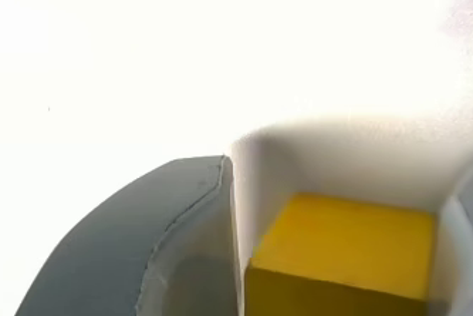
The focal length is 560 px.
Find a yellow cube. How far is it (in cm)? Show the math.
Pixel: (338, 268)
Endpoints: (245, 284), (424, 303)
Size in the image = sqrt((424 - 245)^2 + (303 - 284)^2) = 180 px
Real size: about 4.0 cm
Depth = focal length * real size / size in the image = 560 * 4.0 / 180 = 12.4 cm
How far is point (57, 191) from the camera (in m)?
0.194
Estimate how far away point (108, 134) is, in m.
0.175
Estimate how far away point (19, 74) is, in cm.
17.7
